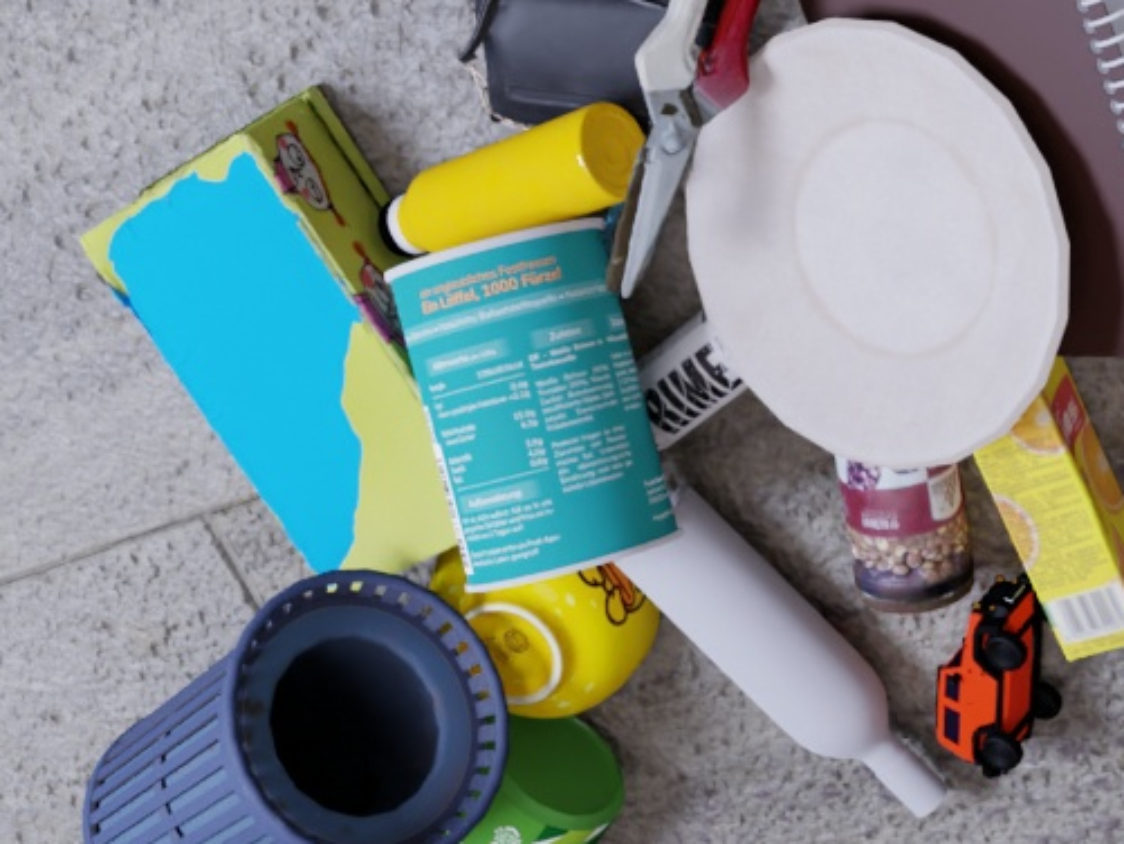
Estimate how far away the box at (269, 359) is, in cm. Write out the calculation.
Edge pixels: (198, 155), (448, 551)
Real span ≈ 22.4 cm
Span in pixels = √((448 - 198)² + (551 - 155)²) = 468 px
Focal length ≈ 2060 px
Distance from the camera = focal length · real span / span in pixels = 2060 · 22.4 / 468 = 98.6 cm
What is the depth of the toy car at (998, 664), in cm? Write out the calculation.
Edge pixels: (1030, 584), (941, 747)
Real span ≈ 8.7 cm
Span in pixels = √((1030 - 941)² + (747 - 584)²) = 186 px
Distance from the camera = focal length · real span / span in pixels = 2060 · 8.7 / 186 = 96.4 cm
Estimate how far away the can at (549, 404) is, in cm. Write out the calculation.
Edge pixels: (491, 238), (575, 571)
Real span ≈ 15.2 cm
Span in pixels = √((575 - 491)² + (571 - 238)²) = 343 px
Distance from the camera = focal length · real span / span in pixels = 2060 · 15.2 / 343 = 91.3 cm
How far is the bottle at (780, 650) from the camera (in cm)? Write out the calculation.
Edge pixels: (666, 538), (937, 808)
Real span ≈ 18.4 cm
Span in pixels = √((937 - 666)² + (808 - 538)²) = 383 px
Distance from the camera = focal length · real span / span in pixels = 2060 · 18.4 / 383 = 99.0 cm
